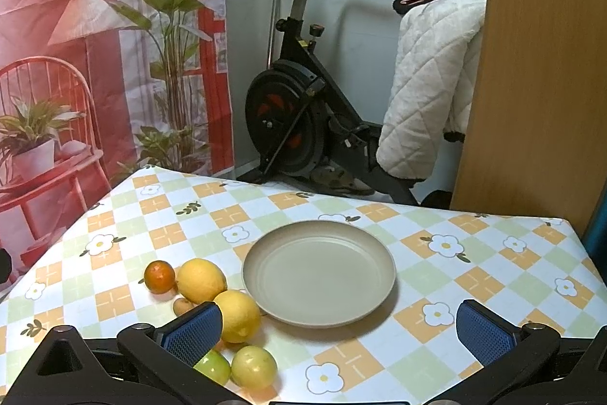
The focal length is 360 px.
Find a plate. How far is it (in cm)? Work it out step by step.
Pixel: (318, 273)
Endpoints: (242, 274), (397, 274)
Apparent span = 397 - 242 = 155 px
Actual span ≈ 19.7 cm
Depth = focal length × actual span / apparent span = 360 × 19.7 / 155 = 45.8 cm
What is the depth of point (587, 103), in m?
0.511
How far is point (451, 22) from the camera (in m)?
0.737
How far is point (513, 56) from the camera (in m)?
0.564
